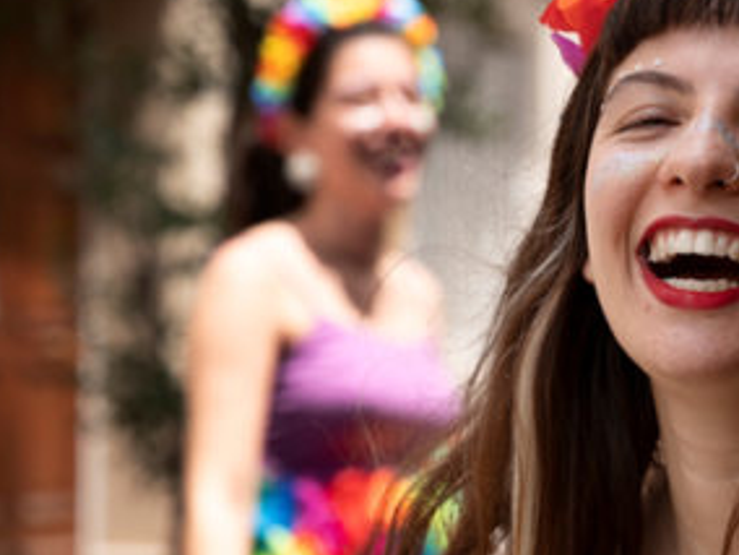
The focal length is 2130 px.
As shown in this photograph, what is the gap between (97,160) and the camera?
7048 mm

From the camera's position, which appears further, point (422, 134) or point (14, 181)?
point (14, 181)

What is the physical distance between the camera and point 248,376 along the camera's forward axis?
319cm

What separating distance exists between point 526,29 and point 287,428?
9441 millimetres

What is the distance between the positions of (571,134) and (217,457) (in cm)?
129

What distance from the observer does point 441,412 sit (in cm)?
315

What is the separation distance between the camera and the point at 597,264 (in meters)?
1.83

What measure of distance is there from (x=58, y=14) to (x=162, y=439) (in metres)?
1.47

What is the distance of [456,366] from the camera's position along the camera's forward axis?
4295mm

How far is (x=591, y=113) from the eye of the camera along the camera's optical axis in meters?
1.94

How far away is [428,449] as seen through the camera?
228cm

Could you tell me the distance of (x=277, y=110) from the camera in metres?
3.55

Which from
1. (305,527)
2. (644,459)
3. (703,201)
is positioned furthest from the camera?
(305,527)

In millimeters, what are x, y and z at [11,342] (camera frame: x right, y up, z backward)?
(-1605, -300, -9882)

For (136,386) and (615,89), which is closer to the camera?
(615,89)

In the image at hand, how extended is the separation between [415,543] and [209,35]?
5.43 metres

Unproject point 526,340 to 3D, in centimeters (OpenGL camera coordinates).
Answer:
(15, -6, -206)

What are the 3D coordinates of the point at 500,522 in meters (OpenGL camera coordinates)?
(0.13, -0.24, -2.08)

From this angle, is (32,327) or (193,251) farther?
(32,327)

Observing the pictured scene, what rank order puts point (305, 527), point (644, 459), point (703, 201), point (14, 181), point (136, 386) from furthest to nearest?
point (14, 181) > point (136, 386) > point (305, 527) > point (644, 459) > point (703, 201)

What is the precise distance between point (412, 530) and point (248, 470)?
1021 mm

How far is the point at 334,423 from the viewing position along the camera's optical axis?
3.23 metres

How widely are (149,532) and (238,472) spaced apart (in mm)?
7165
